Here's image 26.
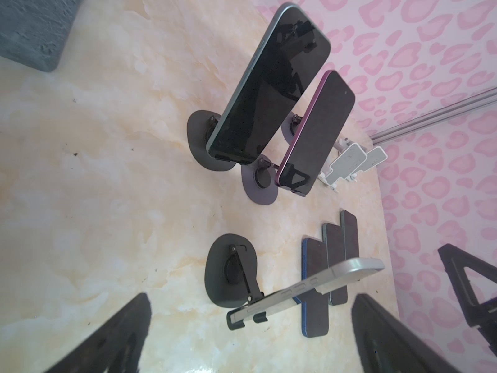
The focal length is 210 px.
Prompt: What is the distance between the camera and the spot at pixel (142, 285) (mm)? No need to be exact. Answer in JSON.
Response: {"answer_mm": 199}

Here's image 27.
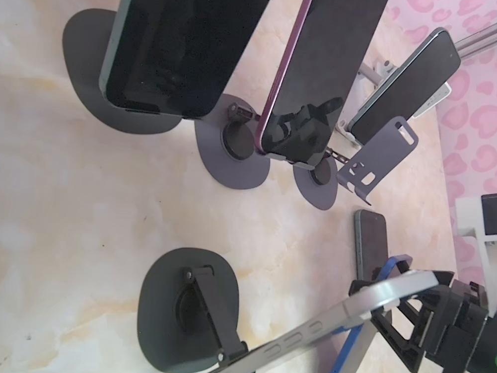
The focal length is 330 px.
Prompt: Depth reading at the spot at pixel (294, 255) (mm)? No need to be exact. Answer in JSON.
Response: {"answer_mm": 330}

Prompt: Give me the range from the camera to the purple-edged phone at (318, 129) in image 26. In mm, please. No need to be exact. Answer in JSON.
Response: {"answer_mm": 270}

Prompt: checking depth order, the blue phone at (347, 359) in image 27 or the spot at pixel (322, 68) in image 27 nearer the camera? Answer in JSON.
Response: {"answer": "spot at pixel (322, 68) in image 27"}

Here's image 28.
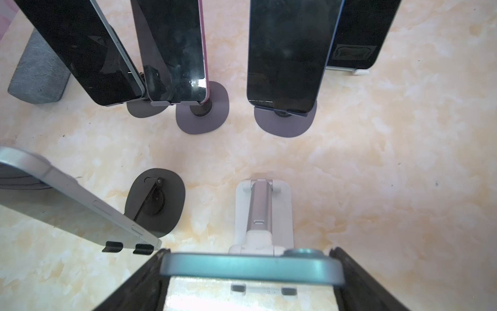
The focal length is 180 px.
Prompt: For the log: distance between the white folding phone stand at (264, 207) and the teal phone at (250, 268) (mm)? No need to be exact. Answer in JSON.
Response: {"answer_mm": 105}

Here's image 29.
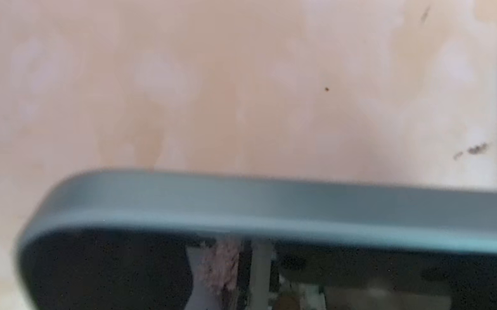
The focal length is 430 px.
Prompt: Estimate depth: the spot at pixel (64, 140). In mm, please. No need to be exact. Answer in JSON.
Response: {"answer_mm": 125}

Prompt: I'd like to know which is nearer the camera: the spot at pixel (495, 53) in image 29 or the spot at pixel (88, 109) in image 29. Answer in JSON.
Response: {"answer": "spot at pixel (495, 53) in image 29"}

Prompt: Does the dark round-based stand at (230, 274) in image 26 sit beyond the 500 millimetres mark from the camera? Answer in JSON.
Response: {"answer": false}

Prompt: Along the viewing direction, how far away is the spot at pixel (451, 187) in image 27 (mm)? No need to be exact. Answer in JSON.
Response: {"answer_mm": 758}

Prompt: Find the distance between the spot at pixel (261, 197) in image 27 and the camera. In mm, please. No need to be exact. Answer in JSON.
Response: {"answer_mm": 316}

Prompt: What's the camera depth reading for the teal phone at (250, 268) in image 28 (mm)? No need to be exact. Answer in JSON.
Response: {"answer_mm": 61}

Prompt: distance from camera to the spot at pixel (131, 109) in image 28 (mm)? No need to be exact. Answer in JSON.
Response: {"answer_mm": 284}

